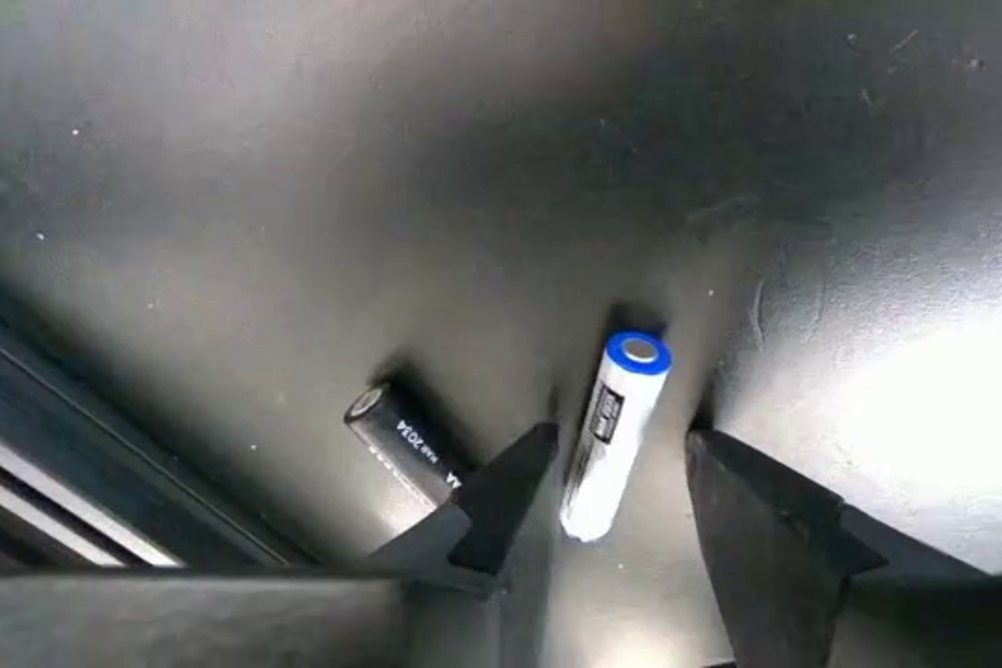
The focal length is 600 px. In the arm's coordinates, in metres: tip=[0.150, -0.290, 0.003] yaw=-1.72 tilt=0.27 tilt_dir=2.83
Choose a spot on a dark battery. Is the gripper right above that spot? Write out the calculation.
Dark battery: pixel (411, 444)
Spot straight below the gripper: (623, 444)
Offset right in the image ≈ -0.038 m
Offset up in the image ≈ 0.001 m
Image right, in the arm's axes = (cos(yaw), sin(yaw)) = (cos(-1.72), sin(-1.72)) = (-0.149, -0.989)
Image up, in the arm's axes = (-sin(yaw), cos(yaw)) = (0.989, -0.149)
Move = offset right × image right + offset up × image up = -0.038 × (-0.149, -0.989) + 0.001 × (0.989, -0.149) = (0.007, 0.037) m
New position = tip + move = (0.150, -0.290) + (0.007, 0.037) = (0.157, -0.253) m
Distance to move = √(0.007² + 0.037²) = 0.038 m
Lined up (within 0.02 m)? 0.038 ≥ 0.02, so no
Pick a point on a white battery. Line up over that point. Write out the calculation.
White battery: pixel (633, 368)
Spot straight below the gripper: (623, 444)
Offset right in the image ≈ 0.001 m
Offset up in the image ≈ 0.022 m
Image right, in the arm's axes = (cos(yaw), sin(yaw)) = (cos(-1.72), sin(-1.72)) = (-0.149, -0.989)
Image up, in the arm's axes = (-sin(yaw), cos(yaw)) = (0.989, -0.149)
Move = offset right × image right + offset up × image up = 0.001 × (-0.149, -0.989) + 0.022 × (0.989, -0.149) = (0.022, -0.004) m
New position = tip + move = (0.150, -0.290) + (0.022, -0.004) = (0.172, -0.294) m
Distance to move = √(0.022² + (-0.004)²) = 0.022 m
Lined up before the move (within 0.02 m)? 0.022 ≥ 0.02, so no
